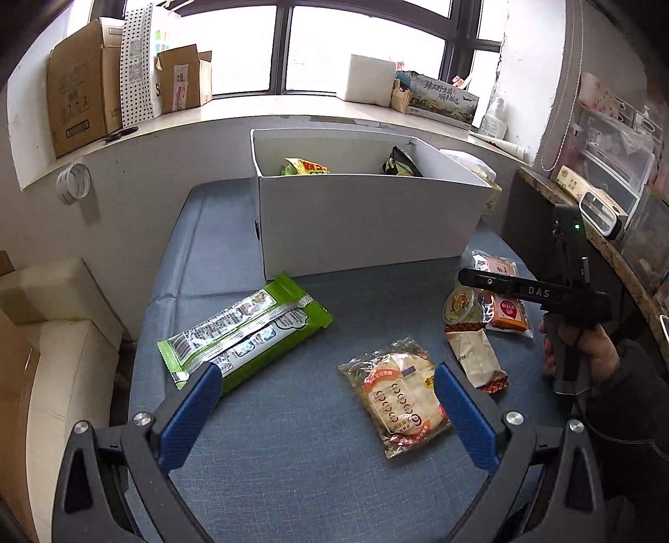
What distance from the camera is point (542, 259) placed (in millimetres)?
937

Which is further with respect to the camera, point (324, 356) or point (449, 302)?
point (449, 302)

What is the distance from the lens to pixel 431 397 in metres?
0.185

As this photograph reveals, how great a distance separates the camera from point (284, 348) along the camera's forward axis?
0.216 m

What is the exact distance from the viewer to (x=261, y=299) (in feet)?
0.784

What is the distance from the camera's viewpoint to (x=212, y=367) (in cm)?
9.9

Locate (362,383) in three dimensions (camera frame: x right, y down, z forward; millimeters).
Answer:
(26, 76, 196)

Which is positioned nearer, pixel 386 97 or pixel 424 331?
pixel 424 331

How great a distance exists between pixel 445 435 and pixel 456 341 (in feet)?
0.318

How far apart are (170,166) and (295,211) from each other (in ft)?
1.210

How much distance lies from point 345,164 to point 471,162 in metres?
0.244

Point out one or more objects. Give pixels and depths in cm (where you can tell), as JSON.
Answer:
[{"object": "tape roll", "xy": [75, 182]}, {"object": "long green packet", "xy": [246, 330], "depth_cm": 21.3}, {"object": "white box", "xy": [359, 222], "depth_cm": 25.3}]

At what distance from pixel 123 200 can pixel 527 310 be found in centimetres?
77.7

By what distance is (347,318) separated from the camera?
254 millimetres

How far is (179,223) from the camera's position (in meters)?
0.344

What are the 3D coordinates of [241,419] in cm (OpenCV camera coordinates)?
(-6.9, 10.2, 17.4)

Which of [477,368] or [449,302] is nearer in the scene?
[477,368]

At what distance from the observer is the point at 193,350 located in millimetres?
193
